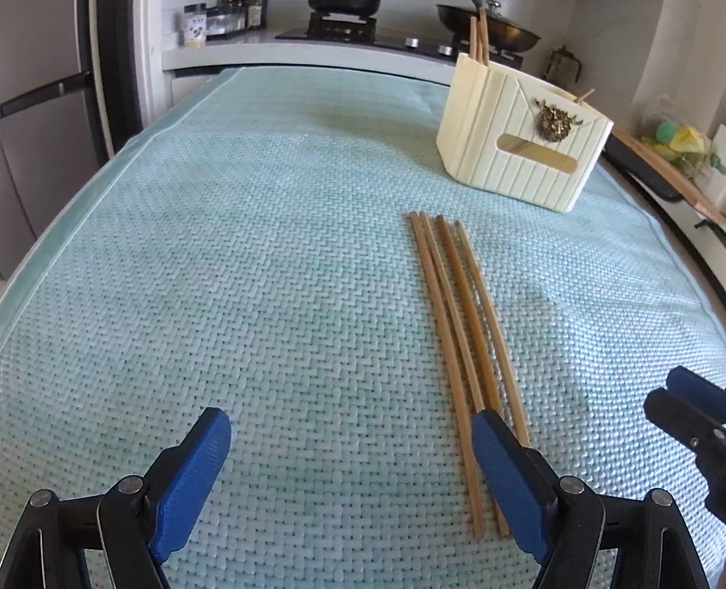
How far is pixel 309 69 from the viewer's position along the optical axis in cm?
61.4

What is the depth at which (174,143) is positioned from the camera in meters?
0.325

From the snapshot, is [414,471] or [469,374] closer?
[414,471]

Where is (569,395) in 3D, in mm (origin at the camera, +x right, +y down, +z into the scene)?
(126, 58, 179)

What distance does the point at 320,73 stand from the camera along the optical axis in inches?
23.76

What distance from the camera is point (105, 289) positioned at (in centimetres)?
18.1

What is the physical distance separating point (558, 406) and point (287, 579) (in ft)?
0.550

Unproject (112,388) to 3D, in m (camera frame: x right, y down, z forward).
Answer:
(-0.127, 0.045, 0.140)

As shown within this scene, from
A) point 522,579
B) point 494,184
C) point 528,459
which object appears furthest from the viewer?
point 494,184

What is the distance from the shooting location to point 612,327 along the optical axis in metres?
0.231

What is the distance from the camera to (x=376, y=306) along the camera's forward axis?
0.204 m

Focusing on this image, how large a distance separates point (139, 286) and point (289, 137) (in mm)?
240

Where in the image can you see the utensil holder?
(516,148)

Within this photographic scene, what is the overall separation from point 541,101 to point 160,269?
0.342 m

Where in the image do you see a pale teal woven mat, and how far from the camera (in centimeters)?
(239, 284), 20.0 centimeters

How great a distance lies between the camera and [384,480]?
0.135 meters

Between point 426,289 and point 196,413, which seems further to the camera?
point 426,289

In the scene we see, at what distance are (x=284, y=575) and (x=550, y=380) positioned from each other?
0.577 feet

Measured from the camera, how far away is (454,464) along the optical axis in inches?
5.66
